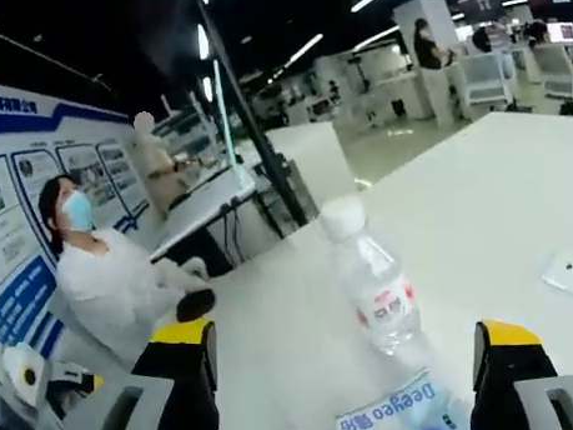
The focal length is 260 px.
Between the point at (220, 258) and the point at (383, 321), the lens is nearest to the point at (383, 321).
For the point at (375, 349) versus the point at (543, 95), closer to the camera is the point at (375, 349).
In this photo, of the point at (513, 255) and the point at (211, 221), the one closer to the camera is the point at (513, 255).
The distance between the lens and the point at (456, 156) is 0.526 m.
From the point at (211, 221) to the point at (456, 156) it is 0.569 m.
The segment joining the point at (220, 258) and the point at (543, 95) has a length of 3.255 m.
